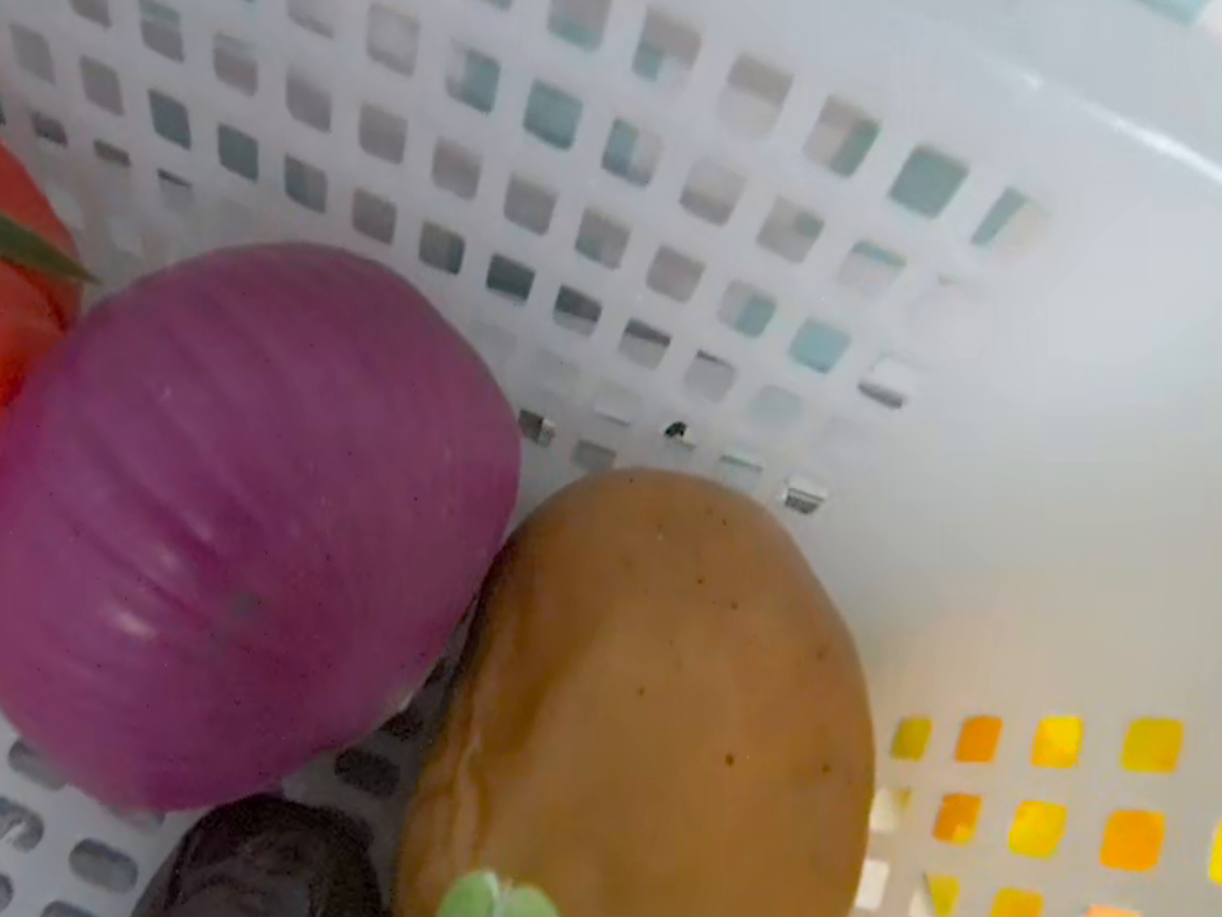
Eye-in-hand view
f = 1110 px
Suppose the white perforated basket located at (x=1163, y=338) moved straight down the image without any sideways drift. Would it end up in the right half of the frame? yes
Taking the top-left corner as the origin, which would have the maximum y pixel coordinate, the purple onion or the potato? the potato
Approaching the potato to sweep it apart from the purple onion: come at it from the right or left, in camera terms? left
If the purple onion were slid straight up to the top edge of the photo, would it still be in the left half? yes
Pushing a blind up over this picture from the bottom, which disappears first: the potato or the purple onion? the potato
